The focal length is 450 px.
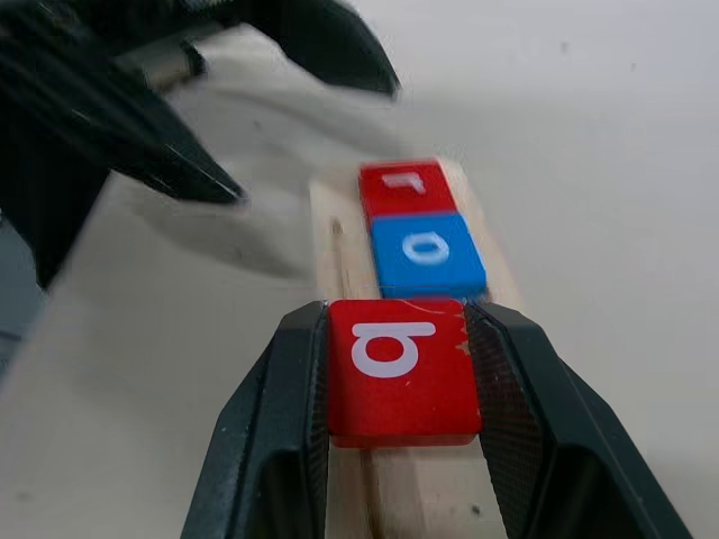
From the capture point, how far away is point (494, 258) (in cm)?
14.4

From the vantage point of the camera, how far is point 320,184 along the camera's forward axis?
6.76 inches

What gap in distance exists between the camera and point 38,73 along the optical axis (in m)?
0.10

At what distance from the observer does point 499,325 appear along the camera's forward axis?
0.271ft

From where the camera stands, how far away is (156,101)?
10.6cm

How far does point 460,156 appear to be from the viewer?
18.6 cm

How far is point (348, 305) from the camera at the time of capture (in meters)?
0.10

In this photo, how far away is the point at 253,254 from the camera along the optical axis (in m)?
0.15

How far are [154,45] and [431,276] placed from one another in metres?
0.12

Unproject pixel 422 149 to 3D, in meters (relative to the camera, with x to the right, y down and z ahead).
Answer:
(0.030, -0.051, 0.190)

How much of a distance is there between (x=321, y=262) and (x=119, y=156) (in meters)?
0.06

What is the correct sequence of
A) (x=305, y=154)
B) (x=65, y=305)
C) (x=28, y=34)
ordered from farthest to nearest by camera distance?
(x=305, y=154) > (x=65, y=305) > (x=28, y=34)

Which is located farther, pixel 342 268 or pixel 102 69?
pixel 342 268

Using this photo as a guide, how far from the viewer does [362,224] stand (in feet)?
0.50

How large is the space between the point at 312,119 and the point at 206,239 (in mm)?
85

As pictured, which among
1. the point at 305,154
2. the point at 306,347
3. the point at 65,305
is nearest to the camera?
the point at 306,347

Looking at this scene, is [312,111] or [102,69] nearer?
[102,69]

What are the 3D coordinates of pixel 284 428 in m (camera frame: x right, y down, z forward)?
(-0.009, 0.022, 0.060)

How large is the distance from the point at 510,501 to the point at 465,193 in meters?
0.12

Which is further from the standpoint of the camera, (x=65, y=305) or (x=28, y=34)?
(x=65, y=305)

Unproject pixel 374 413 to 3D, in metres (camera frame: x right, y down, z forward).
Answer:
(0.004, 0.028, 0.084)
